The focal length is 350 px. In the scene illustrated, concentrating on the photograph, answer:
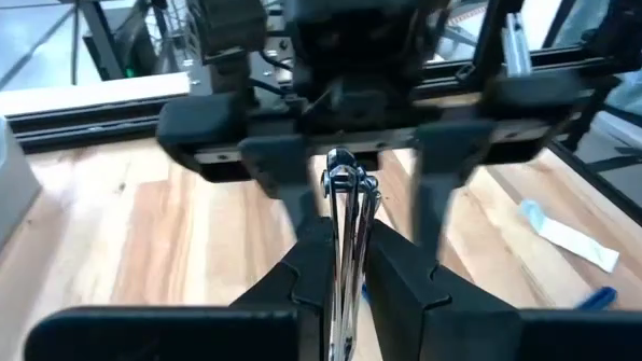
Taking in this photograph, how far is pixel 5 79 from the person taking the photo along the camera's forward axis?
2.329 metres

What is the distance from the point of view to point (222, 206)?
0.358 m

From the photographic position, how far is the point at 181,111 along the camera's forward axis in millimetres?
156

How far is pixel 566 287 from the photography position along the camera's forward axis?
286 mm

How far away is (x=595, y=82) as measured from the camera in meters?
0.563

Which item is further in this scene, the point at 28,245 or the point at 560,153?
the point at 560,153

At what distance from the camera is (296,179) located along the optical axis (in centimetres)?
15.0

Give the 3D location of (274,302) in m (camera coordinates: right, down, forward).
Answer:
(-0.008, 0.021, 0.059)

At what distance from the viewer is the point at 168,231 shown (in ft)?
1.096

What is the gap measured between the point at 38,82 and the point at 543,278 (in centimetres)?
301.0

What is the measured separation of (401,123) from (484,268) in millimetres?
200

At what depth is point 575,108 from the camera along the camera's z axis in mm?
144

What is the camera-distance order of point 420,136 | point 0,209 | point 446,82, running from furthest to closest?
point 446,82, point 0,209, point 420,136

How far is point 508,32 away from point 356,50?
0.399m

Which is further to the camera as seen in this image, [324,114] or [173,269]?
[173,269]

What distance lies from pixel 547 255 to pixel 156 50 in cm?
255.2

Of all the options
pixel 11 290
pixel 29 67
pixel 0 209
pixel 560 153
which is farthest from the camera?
pixel 29 67

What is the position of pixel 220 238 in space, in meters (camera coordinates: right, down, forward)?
(-0.095, 0.055, 0.327)

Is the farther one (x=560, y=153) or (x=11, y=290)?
(x=560, y=153)

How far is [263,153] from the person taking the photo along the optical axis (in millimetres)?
148

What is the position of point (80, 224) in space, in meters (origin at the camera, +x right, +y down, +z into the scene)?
(-0.240, 0.044, 0.341)

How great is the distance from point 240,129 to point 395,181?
256 millimetres

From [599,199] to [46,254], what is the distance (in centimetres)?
54.2
